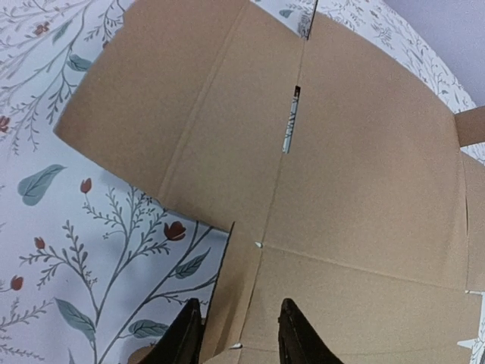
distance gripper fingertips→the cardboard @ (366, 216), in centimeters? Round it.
around 13cm

